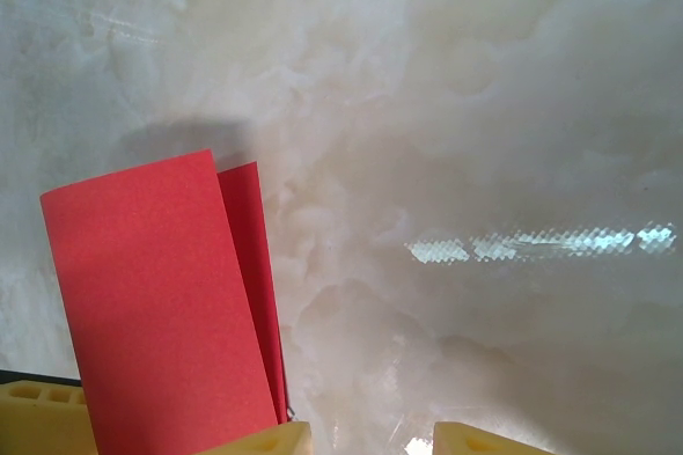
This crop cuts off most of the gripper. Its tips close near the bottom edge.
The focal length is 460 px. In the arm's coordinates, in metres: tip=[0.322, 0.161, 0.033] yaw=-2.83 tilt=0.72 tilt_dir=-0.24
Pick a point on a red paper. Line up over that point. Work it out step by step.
Red paper: pixel (158, 307)
Where the gripper would land: (432, 405)
Gap right in the image ≈ -0.084 m
Gap up in the image ≈ 0.019 m
Image right, in the arm's axes = (cos(yaw), sin(yaw)) = (cos(-2.83), sin(-2.83)) = (-0.952, -0.307)
Image up, in the arm's axes = (-sin(yaw), cos(yaw)) = (0.307, -0.952)
Move = gap right × image right + gap up × image up = -0.084 × (-0.952, -0.307) + 0.019 × (0.307, -0.952) = (0.086, 0.008) m
Target = tip + move = (0.322, 0.161) + (0.086, 0.008) = (0.408, 0.169) m
Length of the move = √(0.086² + 0.008²) = 0.086 m
Lined up before moving (within 0.02 m)? 0.086 ≥ 0.02, so no
